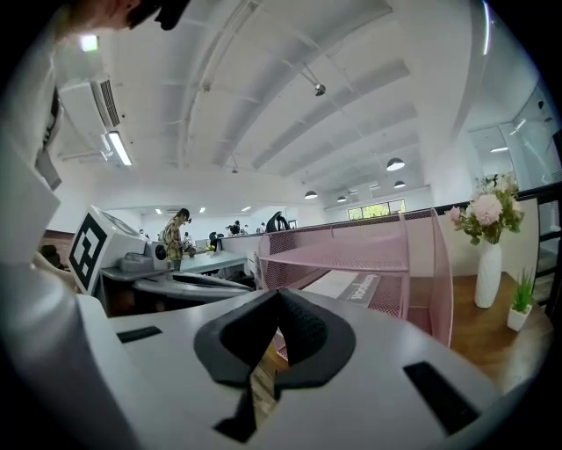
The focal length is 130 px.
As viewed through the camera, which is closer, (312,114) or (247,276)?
(247,276)

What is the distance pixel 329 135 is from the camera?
3406mm

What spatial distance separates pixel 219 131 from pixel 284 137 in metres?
1.869

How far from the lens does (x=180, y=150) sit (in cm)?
291.7

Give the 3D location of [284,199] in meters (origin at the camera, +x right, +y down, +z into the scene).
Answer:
(0.245, -1.027, 5.757)

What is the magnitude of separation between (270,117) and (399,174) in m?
5.423

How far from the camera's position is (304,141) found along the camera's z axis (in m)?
3.750

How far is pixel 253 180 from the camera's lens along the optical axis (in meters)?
5.169

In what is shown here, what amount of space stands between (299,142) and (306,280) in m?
4.407

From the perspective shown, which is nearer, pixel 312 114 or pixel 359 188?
pixel 312 114

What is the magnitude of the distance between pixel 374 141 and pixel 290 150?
2.800 metres

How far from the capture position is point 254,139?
345.1 cm

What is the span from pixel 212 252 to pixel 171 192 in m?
3.277

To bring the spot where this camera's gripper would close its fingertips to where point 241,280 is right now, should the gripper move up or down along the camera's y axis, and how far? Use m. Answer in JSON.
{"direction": "down", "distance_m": 0.478}

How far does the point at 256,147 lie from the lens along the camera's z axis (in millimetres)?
3855

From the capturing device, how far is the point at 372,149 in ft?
12.109

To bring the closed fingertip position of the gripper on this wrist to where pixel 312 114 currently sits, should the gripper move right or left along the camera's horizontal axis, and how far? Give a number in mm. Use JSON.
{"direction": "right", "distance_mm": 838}

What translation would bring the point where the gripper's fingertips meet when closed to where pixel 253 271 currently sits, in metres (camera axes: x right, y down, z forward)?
(-0.263, 0.453, 1.213)

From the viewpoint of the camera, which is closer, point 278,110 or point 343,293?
point 343,293

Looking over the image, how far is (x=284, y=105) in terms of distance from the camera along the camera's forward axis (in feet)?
8.004

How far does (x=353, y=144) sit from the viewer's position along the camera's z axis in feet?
11.866

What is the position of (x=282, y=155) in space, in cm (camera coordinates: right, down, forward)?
(10.4, -236.4, 436.4)

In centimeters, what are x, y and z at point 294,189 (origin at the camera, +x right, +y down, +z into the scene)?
(70.7, -153.5, 602.6)

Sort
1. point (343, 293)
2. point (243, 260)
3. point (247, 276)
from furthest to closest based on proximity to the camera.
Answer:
point (243, 260), point (247, 276), point (343, 293)

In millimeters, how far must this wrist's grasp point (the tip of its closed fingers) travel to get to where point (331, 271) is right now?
287

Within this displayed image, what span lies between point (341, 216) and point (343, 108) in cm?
442.7

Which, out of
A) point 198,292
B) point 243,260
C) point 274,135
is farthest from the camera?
point 274,135
